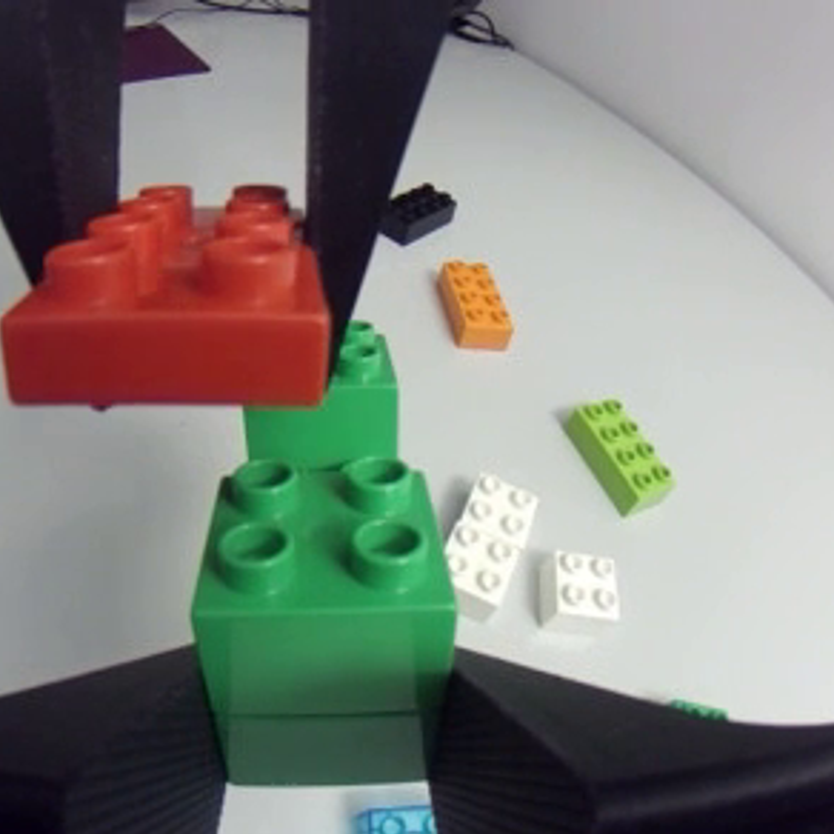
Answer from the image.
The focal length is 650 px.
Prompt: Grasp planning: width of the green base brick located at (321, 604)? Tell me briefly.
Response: 3.1 centimetres wide.

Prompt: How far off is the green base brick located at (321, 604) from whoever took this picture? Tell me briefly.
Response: Maybe 7.6 centimetres.

